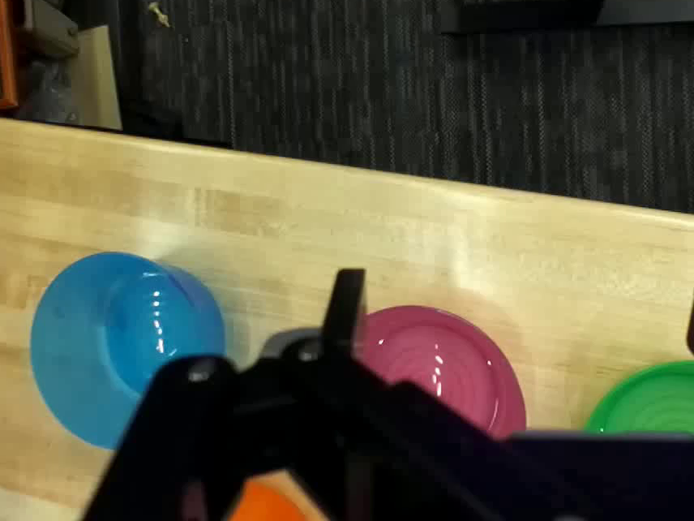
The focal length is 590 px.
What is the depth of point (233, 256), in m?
0.390
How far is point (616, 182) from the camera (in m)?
1.260
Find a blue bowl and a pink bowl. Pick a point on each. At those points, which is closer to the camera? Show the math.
Blue bowl: pixel (127, 312), depth ~ 40.6 cm
Pink bowl: pixel (423, 347), depth ~ 35.6 cm
Depths: 35.6 < 40.6
Closer to the camera: pink bowl
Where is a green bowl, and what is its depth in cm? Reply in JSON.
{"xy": [668, 400], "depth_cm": 34.2}
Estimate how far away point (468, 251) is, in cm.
36.5
